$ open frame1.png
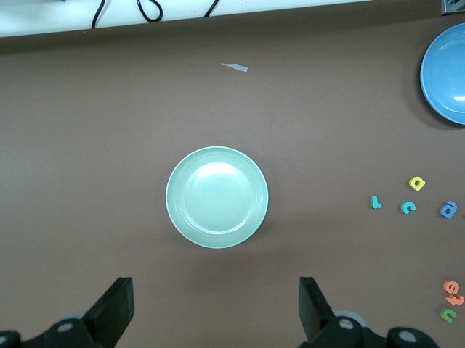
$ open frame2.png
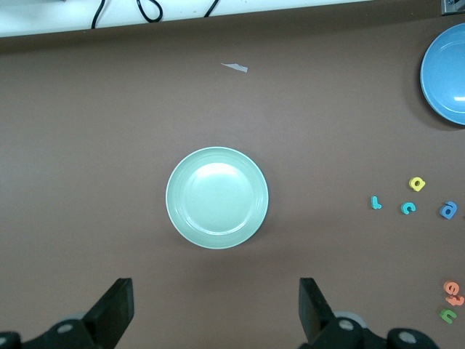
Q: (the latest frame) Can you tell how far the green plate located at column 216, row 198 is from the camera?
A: It's about 563 millimetres away.
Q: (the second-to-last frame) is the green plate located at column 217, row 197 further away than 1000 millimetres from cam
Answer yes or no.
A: No.
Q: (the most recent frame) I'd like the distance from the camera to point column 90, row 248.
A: That's 575 millimetres.
